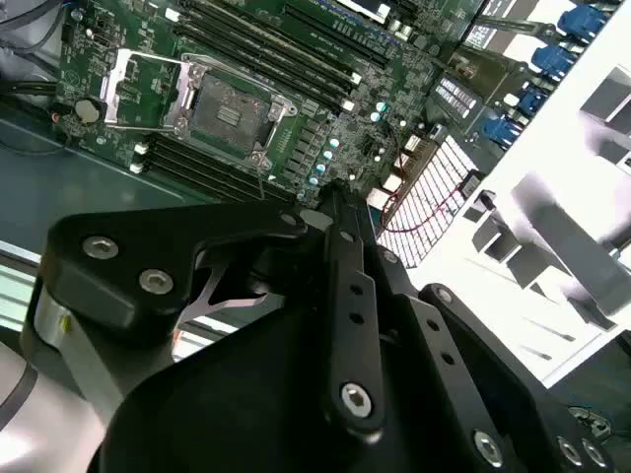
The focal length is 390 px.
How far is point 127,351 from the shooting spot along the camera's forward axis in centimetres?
7.2

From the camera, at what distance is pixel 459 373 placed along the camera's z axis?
0.270ft

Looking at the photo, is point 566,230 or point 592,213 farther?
point 592,213

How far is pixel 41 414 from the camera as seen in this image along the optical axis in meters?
0.390

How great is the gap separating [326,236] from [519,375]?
64mm

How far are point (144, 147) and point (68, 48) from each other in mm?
96

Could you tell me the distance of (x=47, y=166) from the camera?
32.7cm

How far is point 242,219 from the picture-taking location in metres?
0.107

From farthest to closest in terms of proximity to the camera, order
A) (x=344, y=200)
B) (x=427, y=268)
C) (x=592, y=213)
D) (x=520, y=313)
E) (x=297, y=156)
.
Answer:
(x=520, y=313), (x=592, y=213), (x=297, y=156), (x=427, y=268), (x=344, y=200)

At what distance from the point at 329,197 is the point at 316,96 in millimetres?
196

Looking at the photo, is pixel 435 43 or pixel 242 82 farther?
pixel 242 82

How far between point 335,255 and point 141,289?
0.177 feet

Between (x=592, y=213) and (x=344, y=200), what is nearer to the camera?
(x=344, y=200)

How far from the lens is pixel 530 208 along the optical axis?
0.391 metres

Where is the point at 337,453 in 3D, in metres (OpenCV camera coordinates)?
(0.004, 0.034, 0.060)

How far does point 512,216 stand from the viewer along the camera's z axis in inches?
15.60

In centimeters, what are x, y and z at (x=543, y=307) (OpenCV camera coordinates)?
(27.6, 9.0, 46.6)

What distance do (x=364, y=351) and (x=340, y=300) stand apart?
1.5 centimetres

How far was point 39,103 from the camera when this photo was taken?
14.08 inches

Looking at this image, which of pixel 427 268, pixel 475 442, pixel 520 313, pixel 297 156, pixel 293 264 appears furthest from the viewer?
pixel 520 313

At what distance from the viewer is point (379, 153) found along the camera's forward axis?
0.342 meters

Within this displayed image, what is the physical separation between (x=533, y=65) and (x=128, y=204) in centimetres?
31.6

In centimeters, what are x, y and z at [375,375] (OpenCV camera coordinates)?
(1.1, 2.6, 7.1)
